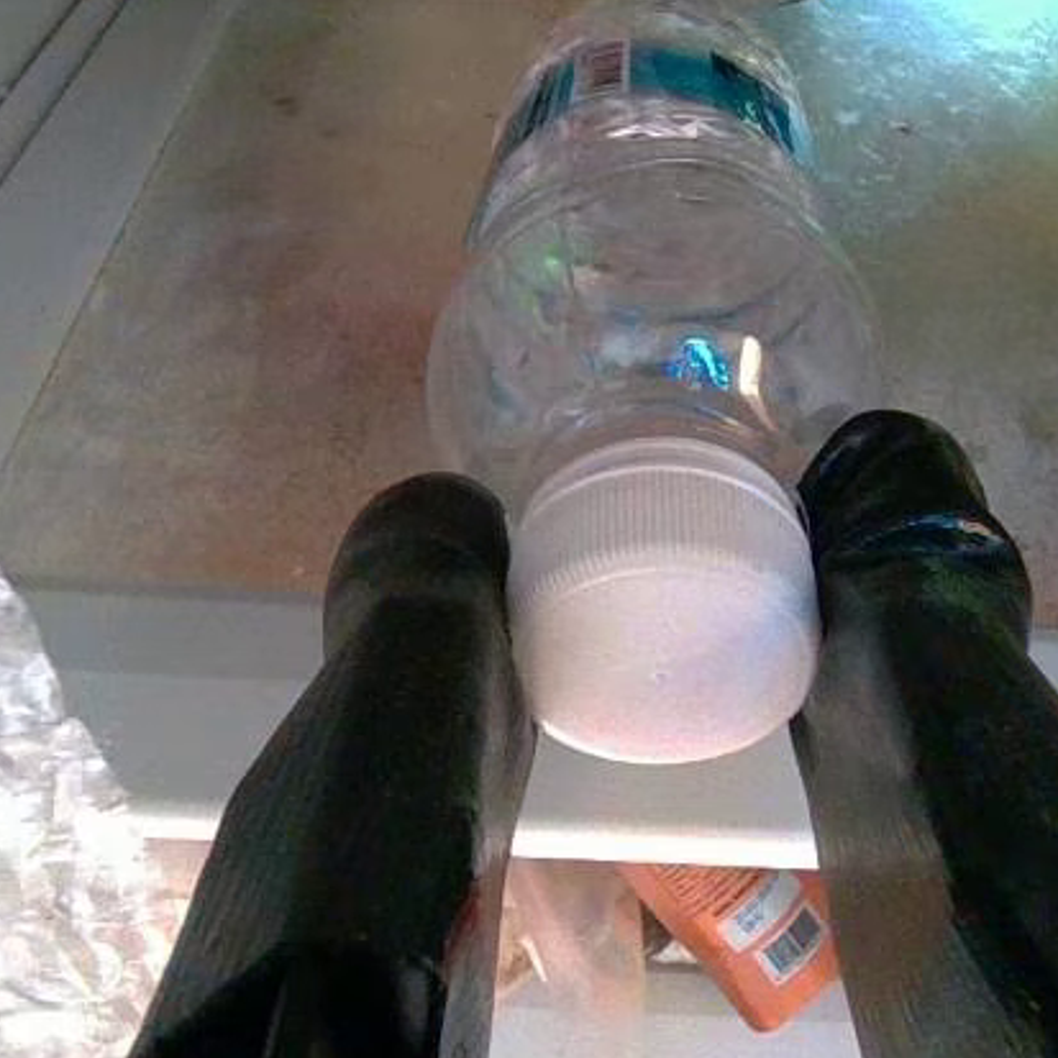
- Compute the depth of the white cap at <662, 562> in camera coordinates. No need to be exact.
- roughly 9 cm
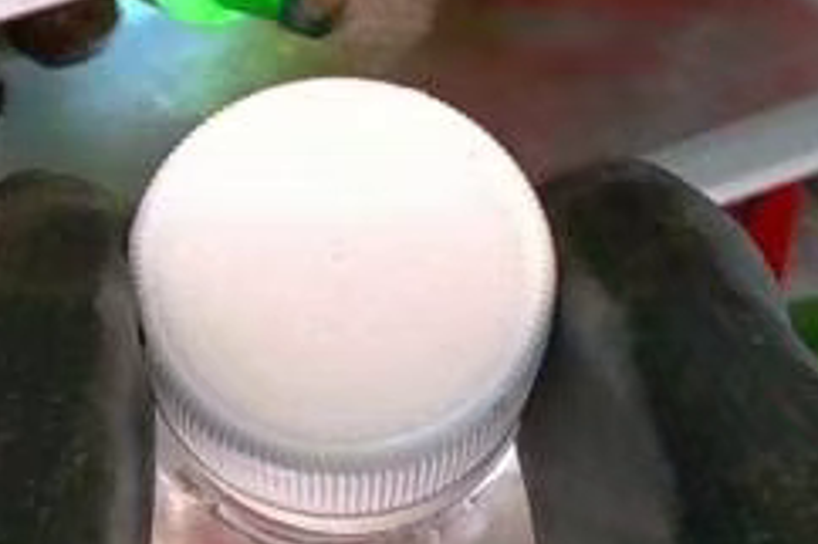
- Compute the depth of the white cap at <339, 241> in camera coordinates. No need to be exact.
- roughly 9 cm
